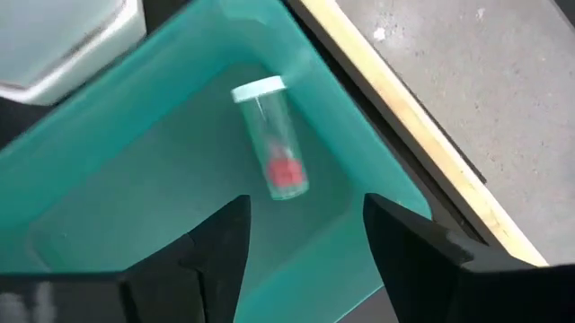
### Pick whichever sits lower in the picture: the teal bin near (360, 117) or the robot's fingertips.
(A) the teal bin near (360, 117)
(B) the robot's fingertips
(B)

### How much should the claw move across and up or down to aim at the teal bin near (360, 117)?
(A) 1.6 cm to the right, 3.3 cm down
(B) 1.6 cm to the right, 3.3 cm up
(B)

